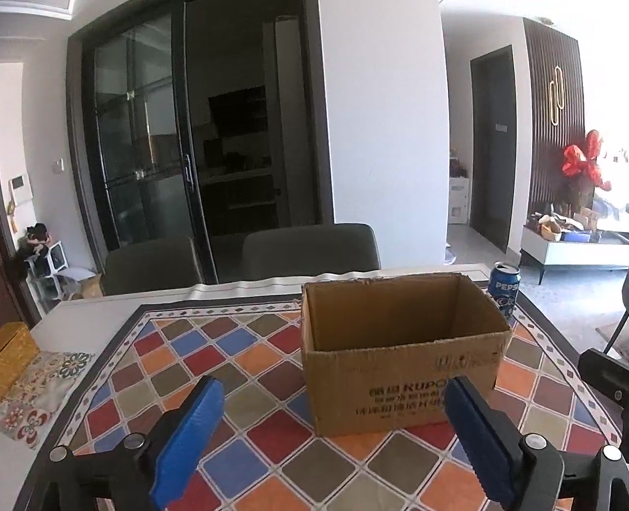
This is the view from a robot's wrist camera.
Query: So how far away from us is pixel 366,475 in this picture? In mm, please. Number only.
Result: 277
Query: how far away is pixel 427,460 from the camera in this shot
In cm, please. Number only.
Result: 28.2
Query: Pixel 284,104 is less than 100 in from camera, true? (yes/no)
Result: Yes.
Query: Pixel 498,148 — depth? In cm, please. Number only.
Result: 272.5
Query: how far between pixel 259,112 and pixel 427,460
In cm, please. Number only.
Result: 358.1
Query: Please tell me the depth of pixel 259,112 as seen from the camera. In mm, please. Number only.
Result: 3212
